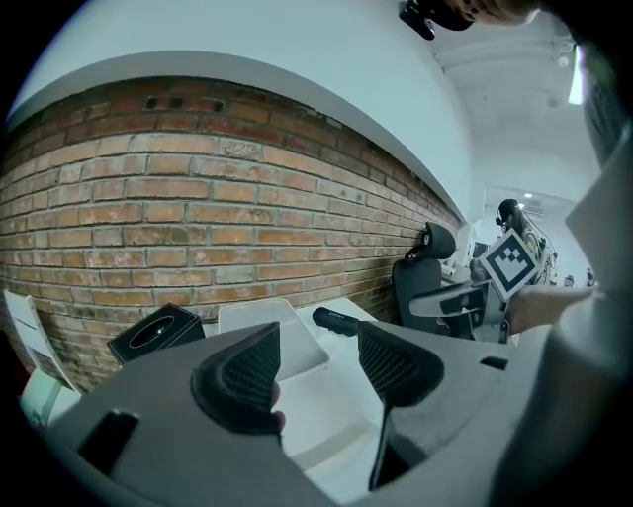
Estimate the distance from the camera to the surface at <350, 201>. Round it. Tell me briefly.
About 21 inches from the camera.
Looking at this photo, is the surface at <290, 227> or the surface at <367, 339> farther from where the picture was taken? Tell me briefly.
The surface at <290, 227>, I'd say.
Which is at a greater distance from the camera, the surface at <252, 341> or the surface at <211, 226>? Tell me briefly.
The farther one is the surface at <211, 226>.
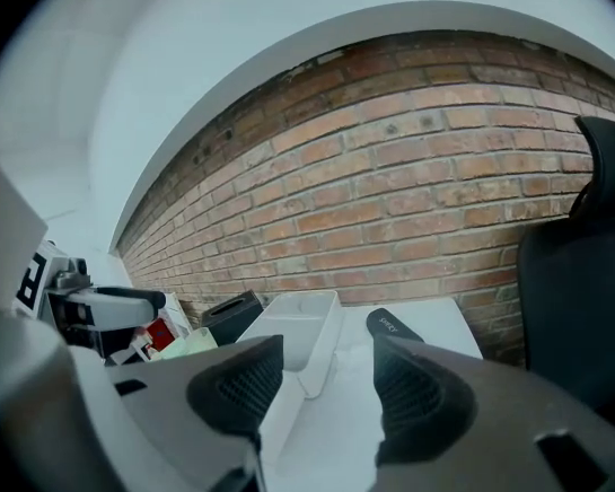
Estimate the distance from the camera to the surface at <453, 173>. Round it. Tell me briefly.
About 11 inches from the camera.
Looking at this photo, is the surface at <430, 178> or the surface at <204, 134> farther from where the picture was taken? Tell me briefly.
The surface at <204, 134>, I'd say.
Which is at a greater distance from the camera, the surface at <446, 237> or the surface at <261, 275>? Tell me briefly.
The farther one is the surface at <261, 275>.
